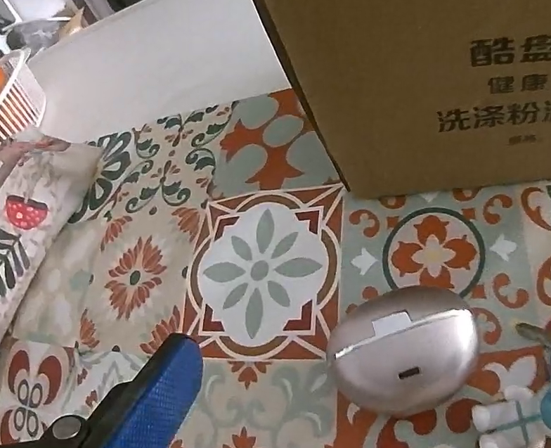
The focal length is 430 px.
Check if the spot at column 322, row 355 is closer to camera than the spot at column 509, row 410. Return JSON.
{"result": false}
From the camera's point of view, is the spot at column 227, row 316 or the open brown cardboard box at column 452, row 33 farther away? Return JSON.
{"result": "spot at column 227, row 316"}
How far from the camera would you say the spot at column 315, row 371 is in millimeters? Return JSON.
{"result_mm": 193}
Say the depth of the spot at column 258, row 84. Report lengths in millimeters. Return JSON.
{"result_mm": 323}
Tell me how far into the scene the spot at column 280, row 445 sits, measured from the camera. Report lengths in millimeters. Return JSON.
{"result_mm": 182}
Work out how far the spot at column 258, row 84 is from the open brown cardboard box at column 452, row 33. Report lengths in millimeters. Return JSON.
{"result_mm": 215}
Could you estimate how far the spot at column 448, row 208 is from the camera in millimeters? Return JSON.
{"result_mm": 205}
